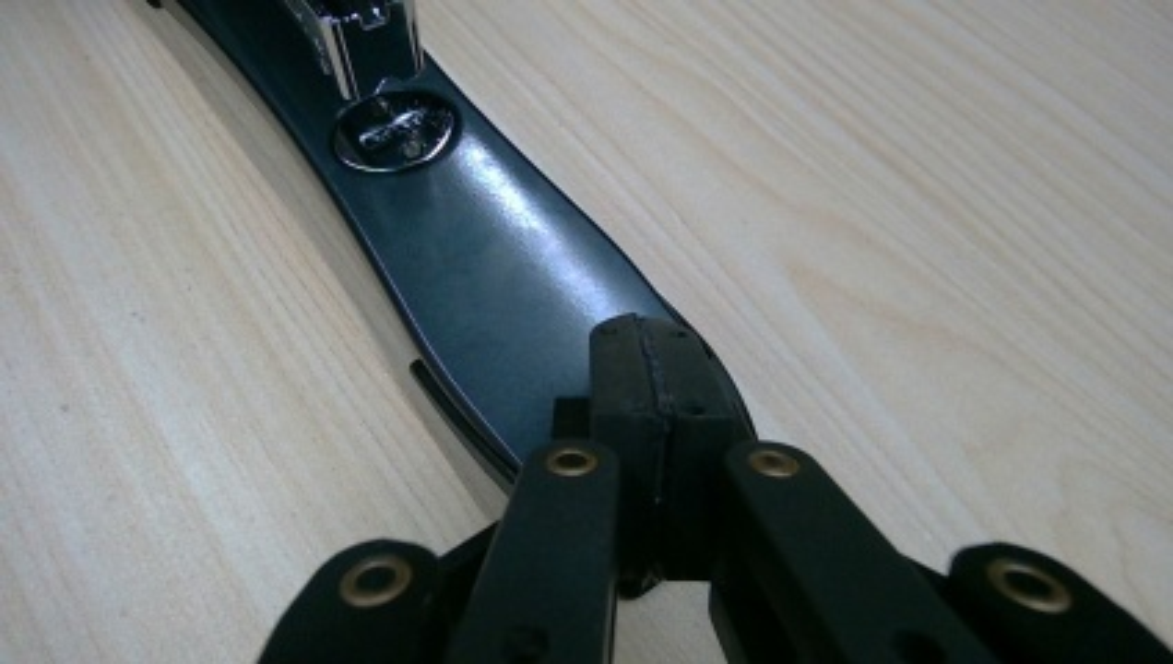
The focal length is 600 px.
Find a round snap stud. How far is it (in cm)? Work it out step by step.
Pixel: (394, 131)
Opposite edges: (336, 131), (455, 131)
Size in pixels = 455 - 336 = 119 px
True size ~ 2.6 cm
Distance = focal length * true size / size in pixels = 600 * 2.6 / 119 = 13.1 cm
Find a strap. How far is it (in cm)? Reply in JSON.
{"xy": [482, 278], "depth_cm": 12.1}
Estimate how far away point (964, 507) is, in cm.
12.8
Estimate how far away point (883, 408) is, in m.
0.14
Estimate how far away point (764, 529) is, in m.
0.06
